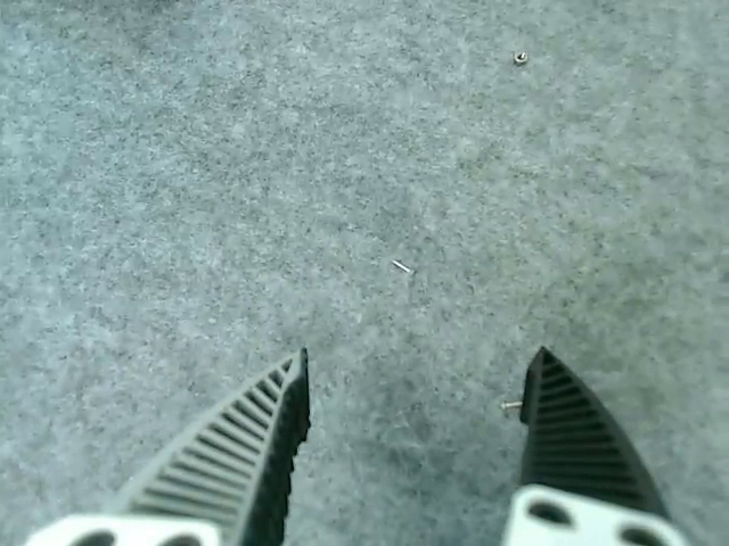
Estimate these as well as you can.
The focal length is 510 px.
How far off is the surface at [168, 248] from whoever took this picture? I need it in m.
0.165 meters.
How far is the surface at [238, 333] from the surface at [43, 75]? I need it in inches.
4.5 inches.
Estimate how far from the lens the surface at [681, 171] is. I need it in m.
0.169 meters.
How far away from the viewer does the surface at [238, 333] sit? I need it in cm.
15.8 centimeters.
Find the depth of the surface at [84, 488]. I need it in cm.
14.8 centimeters.
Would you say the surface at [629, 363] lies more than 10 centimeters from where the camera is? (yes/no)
Yes.
